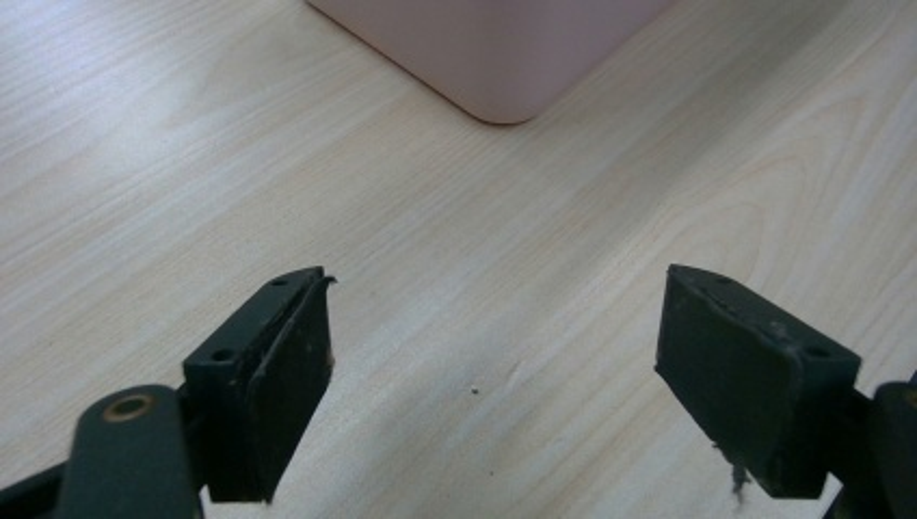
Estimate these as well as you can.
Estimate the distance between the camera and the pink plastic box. Around 15.2 cm
